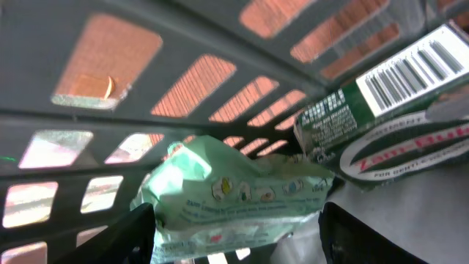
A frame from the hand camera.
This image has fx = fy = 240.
**Which side should I shove the dark green ointment box at (x=385, y=130) from, right or left, so it slides out of the frame across the more distant side edge?
A. right B. left**
A

**Pulling the dark green ointment box at (x=385, y=130) to centre it in the picture: is the trailing edge its right or left side?
A. right B. left**
A

